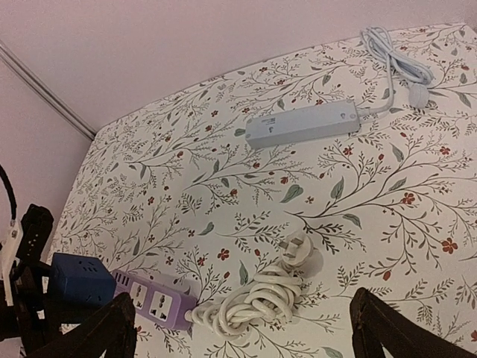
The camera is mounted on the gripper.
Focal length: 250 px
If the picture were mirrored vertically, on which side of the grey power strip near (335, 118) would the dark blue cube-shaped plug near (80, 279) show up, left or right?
left

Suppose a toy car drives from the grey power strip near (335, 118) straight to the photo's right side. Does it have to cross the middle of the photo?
no

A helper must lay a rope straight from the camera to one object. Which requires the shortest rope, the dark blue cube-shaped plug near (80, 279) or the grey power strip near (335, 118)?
the dark blue cube-shaped plug

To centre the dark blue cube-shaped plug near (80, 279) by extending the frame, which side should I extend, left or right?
left

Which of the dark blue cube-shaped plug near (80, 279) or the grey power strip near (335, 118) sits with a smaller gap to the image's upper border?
the grey power strip

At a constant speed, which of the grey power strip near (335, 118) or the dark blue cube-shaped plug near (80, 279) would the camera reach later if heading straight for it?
the grey power strip

